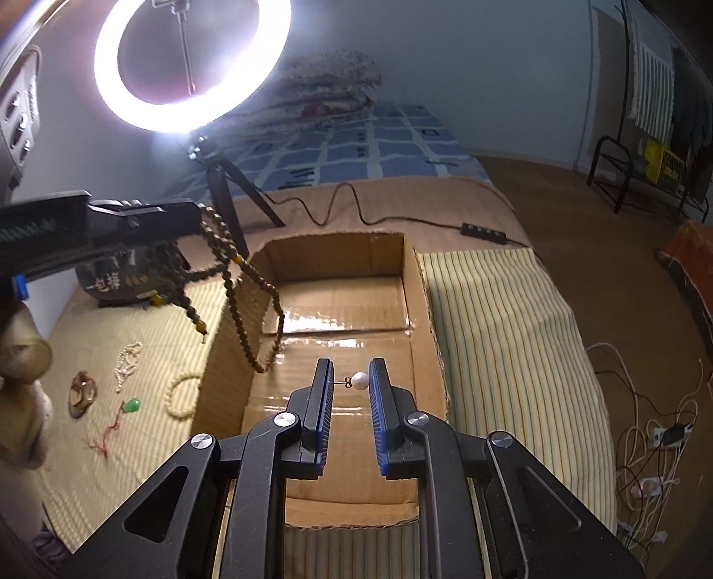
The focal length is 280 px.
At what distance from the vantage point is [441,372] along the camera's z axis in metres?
0.170

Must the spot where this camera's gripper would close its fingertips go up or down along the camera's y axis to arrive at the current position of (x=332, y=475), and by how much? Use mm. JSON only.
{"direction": "down", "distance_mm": 104}

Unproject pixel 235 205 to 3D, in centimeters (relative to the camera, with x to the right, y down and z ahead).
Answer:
(-24.4, -19.3, 52.4)

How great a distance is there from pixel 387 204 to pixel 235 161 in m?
0.633

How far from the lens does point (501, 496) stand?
0.044 metres

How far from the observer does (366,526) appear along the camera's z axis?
11.3 cm

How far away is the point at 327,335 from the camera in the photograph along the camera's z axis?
10.68 inches

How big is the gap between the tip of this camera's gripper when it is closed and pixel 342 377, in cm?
11.8

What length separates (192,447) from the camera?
0.190 feet

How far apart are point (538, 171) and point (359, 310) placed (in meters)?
1.662

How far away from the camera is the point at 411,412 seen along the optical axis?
0.081 m

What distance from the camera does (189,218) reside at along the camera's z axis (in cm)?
9.6

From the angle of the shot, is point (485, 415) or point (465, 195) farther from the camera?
point (465, 195)

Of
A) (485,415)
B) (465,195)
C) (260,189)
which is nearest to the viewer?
(485,415)

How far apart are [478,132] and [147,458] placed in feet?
6.053

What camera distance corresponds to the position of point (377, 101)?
1209 millimetres

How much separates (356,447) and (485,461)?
16.0 cm

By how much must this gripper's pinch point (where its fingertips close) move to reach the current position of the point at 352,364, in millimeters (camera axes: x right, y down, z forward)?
(0, 26, 119)

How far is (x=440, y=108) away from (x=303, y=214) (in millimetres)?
1311

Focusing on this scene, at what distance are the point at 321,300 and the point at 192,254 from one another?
0.936 ft

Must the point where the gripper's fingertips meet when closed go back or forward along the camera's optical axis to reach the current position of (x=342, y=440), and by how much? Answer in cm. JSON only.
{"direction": "forward", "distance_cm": 7.2}

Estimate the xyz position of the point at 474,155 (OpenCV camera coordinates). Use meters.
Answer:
(0.748, -0.852, 1.378)

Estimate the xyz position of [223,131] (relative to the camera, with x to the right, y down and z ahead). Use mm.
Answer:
(-531, -688, 902)

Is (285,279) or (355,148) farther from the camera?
(355,148)

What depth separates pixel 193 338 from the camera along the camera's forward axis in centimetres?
29.7

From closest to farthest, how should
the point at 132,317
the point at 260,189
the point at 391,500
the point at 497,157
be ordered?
the point at 391,500 → the point at 132,317 → the point at 260,189 → the point at 497,157

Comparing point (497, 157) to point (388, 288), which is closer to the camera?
point (388, 288)
